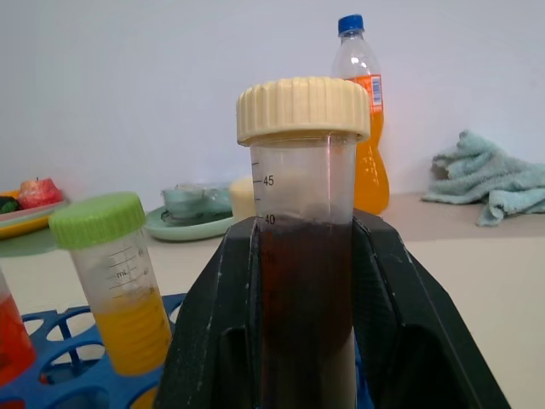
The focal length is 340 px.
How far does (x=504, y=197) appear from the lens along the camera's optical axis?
1.222 ft

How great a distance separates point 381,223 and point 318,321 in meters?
0.029

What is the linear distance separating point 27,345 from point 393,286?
16.9cm

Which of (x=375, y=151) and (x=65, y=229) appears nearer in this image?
(x=65, y=229)

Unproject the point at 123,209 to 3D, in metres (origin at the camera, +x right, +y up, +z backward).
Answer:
(-0.055, -0.002, -0.127)

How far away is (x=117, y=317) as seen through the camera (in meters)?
0.135

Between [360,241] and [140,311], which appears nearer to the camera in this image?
[360,241]

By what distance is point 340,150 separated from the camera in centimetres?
8.0

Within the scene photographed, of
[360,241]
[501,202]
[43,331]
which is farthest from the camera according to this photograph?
[501,202]

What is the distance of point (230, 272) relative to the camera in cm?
6.9

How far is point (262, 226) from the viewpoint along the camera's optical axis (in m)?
0.086

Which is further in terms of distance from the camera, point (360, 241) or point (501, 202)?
point (501, 202)

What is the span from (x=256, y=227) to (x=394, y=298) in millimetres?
40

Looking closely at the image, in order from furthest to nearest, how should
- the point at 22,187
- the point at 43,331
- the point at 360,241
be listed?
1. the point at 22,187
2. the point at 43,331
3. the point at 360,241

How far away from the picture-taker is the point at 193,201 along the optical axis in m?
0.465

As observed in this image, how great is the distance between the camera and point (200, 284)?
68 mm

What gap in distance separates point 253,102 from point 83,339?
0.511 feet

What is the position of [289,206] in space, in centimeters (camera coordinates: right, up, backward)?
(0.5, -0.1, -8.1)

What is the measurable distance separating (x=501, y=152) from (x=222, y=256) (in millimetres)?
489

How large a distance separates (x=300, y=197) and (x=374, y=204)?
1.286ft

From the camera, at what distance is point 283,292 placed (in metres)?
0.083

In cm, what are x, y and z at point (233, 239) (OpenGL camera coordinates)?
(-0.8, -0.8, -7.9)

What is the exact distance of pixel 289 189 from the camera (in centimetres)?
8.0
